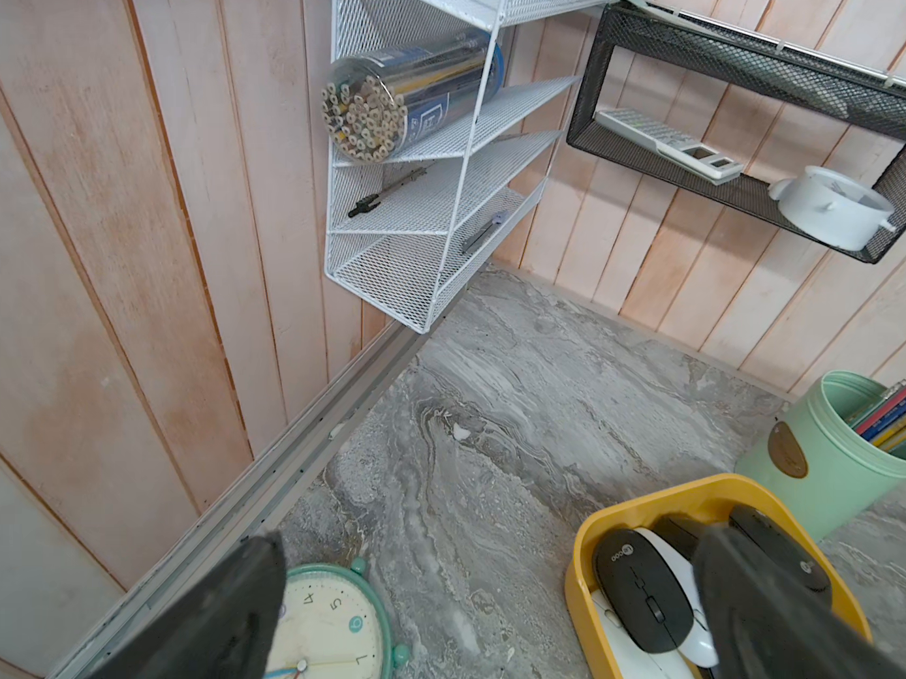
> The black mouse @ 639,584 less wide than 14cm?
Yes.
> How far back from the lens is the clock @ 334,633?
33.3cm.
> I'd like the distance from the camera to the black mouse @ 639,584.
36.5cm.
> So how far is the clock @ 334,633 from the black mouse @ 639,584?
24.5cm.
